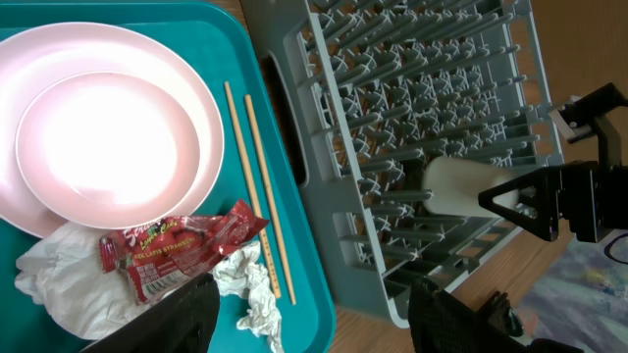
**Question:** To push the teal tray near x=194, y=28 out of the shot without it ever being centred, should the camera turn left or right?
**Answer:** right

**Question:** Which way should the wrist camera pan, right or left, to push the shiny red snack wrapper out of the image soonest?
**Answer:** right

